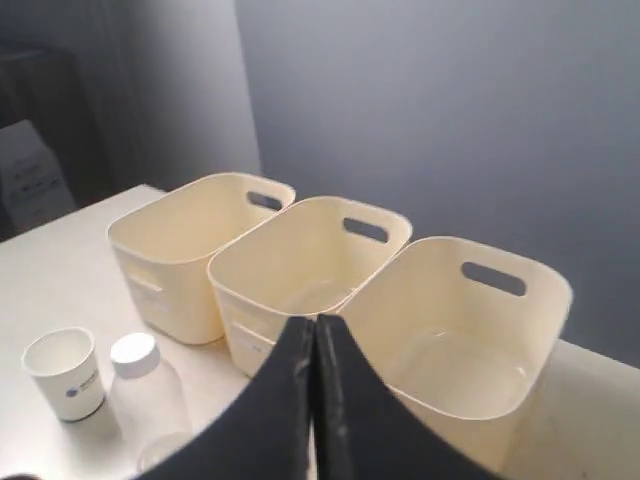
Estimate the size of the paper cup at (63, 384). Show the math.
Real span ~ 10.0 cm
Edges: (53, 331), (71, 420)
Span in pixels = sqrt((71 - 53)**2 + (420 - 331)**2) = 91 px
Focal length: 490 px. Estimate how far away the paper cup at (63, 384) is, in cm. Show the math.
Depth = focal length * real span / span in pixels = 490 * 10.0 / 91 = 53.8 cm
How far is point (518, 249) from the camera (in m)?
0.938
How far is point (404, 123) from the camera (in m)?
0.979
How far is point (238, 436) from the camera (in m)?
0.069
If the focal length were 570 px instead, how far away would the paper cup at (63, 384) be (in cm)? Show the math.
Depth = focal length * real span / span in pixels = 570 * 10.0 / 91 = 62.6 cm
